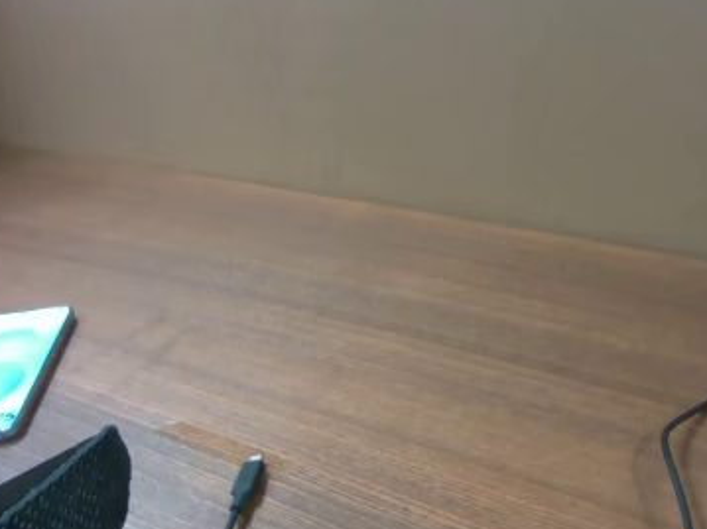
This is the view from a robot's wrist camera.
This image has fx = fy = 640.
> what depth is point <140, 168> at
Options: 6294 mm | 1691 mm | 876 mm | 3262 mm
876 mm
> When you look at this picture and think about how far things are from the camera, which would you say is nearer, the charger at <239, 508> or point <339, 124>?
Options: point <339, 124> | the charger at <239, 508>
the charger at <239, 508>
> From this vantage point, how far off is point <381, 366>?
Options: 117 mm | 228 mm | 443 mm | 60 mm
443 mm
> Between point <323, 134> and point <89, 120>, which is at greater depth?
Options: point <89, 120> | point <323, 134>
point <89, 120>
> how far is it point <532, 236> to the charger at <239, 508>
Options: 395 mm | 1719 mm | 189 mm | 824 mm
395 mm
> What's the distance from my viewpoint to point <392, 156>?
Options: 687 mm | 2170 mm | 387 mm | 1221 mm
687 mm
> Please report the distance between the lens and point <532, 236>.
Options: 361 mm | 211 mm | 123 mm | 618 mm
618 mm
